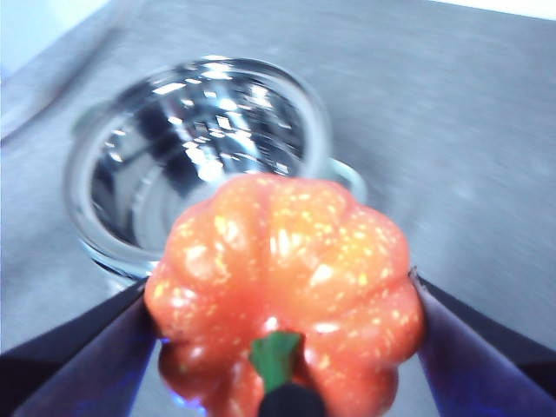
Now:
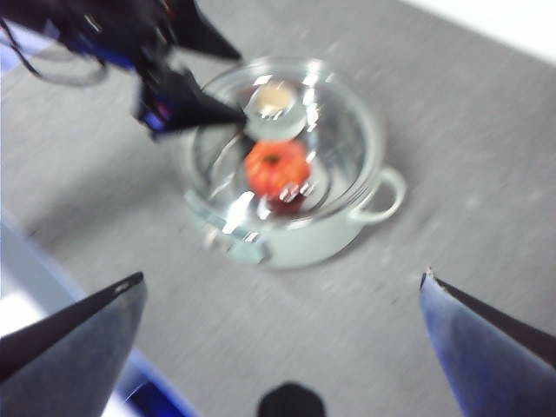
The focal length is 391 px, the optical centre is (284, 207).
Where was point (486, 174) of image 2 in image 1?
[474, 154]
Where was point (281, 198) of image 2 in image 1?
hidden
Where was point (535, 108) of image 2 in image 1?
[517, 69]
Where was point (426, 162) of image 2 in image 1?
[399, 153]
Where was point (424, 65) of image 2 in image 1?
[379, 48]
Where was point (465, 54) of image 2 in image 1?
[423, 28]
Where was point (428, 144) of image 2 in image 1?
[398, 133]
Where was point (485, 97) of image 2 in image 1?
[455, 69]
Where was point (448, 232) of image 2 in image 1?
[441, 233]
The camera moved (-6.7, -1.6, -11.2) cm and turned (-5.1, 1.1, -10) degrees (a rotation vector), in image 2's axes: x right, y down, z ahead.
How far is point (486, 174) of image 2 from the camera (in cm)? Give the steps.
In image 1: (474, 154)
Lens distortion: small
Without the rotation = (474, 154) rotated by (5.1, -1.1, 10) degrees = (476, 152)
Shift in y = 152 − 174 = -22 px
Pixels from centre = 152 − 207 = -55 px
Depth = (focal length × move down − pixels from centre × move ahead) / shift = (391 × (-1.6) − (-55) × (-11.2)) / (-22) = (-625.6 − 616) / (-22) = -1241.6 / (-22) = 56.4 cm
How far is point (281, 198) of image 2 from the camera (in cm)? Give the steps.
In image 1: hidden, so can't triangulate
Depth by eye ≈ 47.9 cm
